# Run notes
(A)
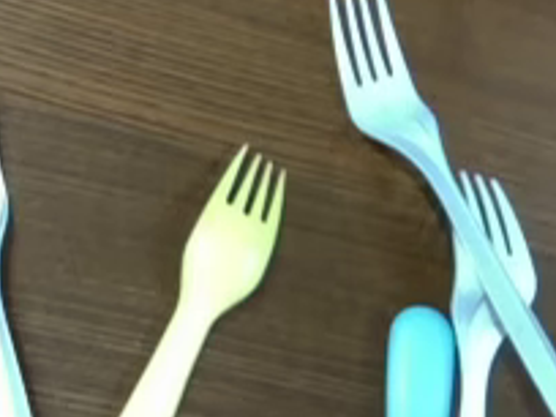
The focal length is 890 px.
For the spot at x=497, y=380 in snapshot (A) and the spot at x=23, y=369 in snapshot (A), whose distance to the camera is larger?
spot at x=497, y=380 in snapshot (A)
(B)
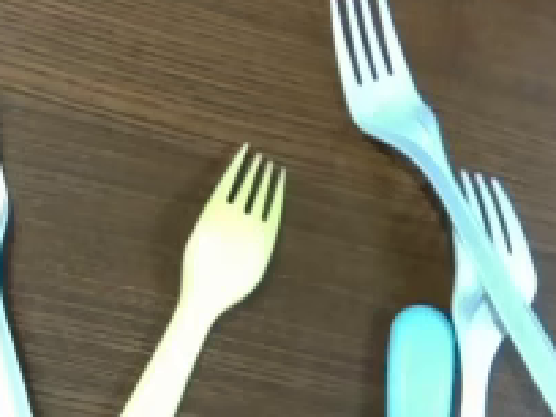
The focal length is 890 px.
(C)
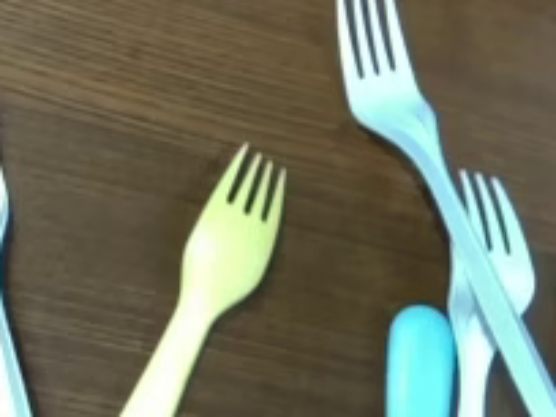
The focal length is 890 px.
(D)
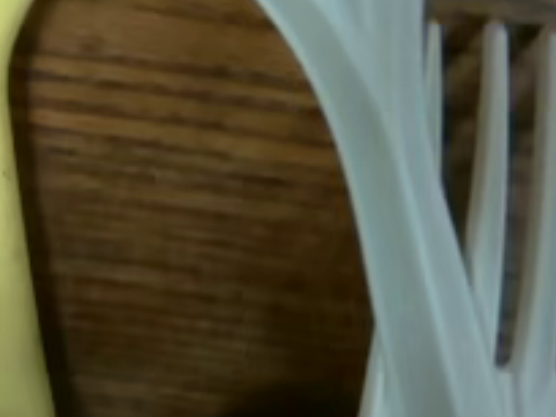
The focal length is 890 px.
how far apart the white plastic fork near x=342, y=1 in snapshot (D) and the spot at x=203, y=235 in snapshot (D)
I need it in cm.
3.1
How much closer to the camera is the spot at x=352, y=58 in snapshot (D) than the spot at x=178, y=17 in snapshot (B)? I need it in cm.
21.3
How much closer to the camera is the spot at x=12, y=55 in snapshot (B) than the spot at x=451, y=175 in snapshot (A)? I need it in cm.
4.5
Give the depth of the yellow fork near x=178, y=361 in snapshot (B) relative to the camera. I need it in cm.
27.4
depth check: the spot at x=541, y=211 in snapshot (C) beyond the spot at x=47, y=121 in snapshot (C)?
yes
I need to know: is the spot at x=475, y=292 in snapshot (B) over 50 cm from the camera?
no
